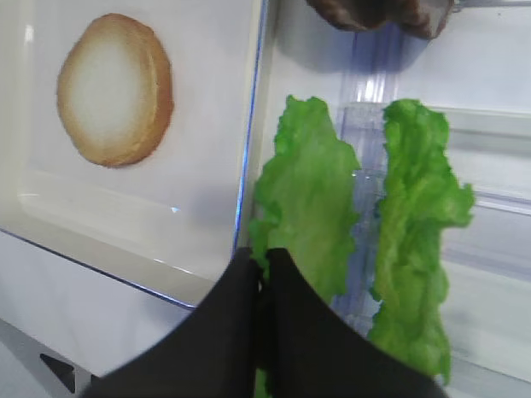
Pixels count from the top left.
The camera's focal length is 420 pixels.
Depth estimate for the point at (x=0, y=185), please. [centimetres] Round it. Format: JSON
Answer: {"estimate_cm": 35}
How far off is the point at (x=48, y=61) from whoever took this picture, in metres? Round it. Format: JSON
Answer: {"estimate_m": 0.32}
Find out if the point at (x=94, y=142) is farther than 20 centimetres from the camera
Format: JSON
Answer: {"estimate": true}
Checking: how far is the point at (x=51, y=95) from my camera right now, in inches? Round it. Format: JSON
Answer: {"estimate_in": 13}
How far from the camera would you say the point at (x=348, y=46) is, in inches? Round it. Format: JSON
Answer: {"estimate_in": 8}
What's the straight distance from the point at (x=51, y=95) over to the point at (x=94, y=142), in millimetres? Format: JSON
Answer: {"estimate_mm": 82}
